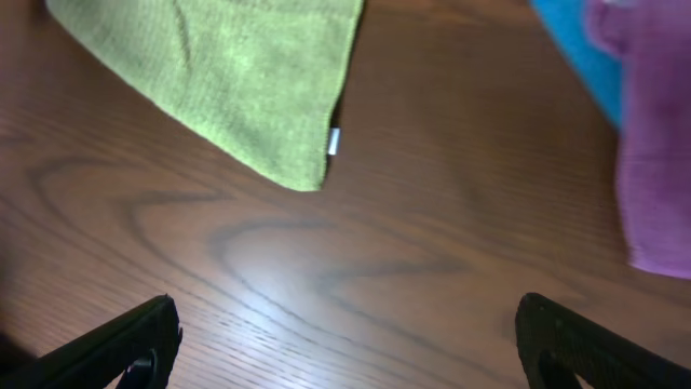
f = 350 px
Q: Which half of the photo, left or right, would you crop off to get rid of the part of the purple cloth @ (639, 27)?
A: right
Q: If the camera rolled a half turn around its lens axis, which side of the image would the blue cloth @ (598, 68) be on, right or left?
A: left
